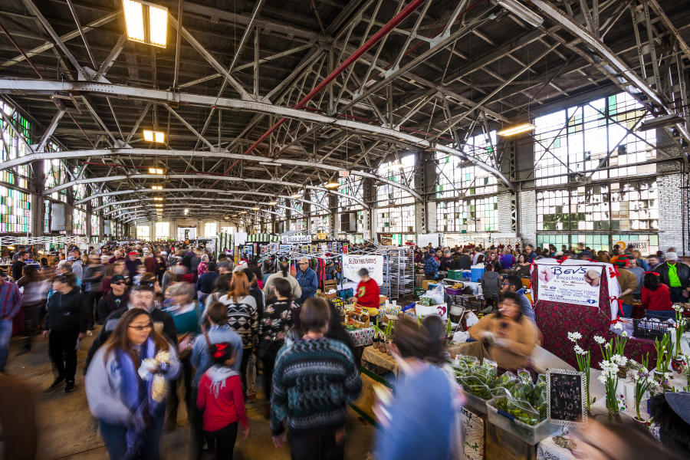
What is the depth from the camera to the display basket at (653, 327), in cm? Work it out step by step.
Edges: (633, 324), (672, 326)
True span across the view ~ 42.1 cm
Apparent span = sqrt((672 - 633)**2 + (326 - 324)**2) = 39 px
Focal length ~ 300 px
Depth = focal length * true span / apparent span = 300 * 42.1 / 39 = 323.8 cm
